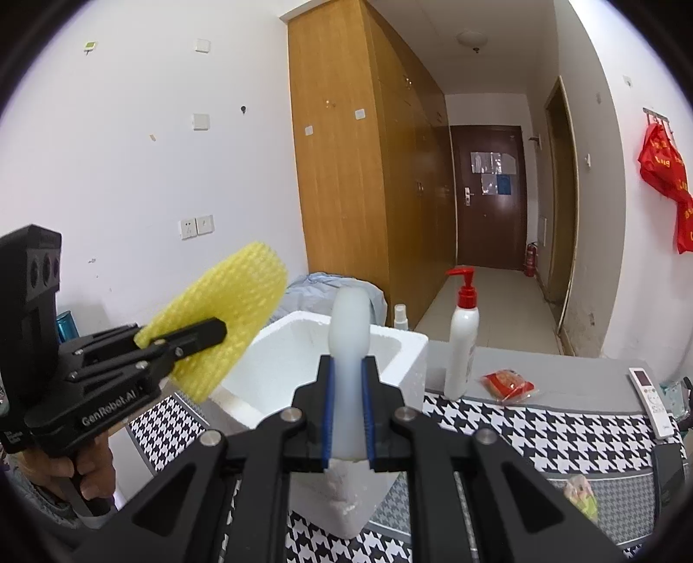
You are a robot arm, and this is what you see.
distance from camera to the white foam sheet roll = 13.6 cm
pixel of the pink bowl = not found
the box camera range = 23.8 cm
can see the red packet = yes
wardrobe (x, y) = (347, 173)
